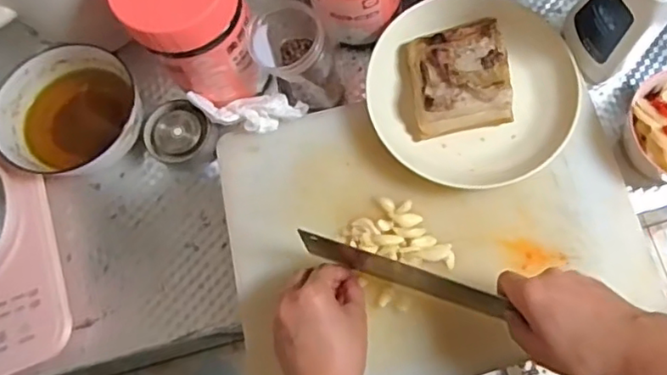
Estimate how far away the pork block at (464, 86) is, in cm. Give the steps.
Edges: (449, 28), (469, 129)
Real size ≈ 10.0 cm
Size in pixels = √((469 − 449)² + (129 − 28)²) = 103 px
Focal length ≈ 590 px
Distance from the camera = focal length × real size / size in pixels = 590 × 10.0 / 103 = 57.3 cm
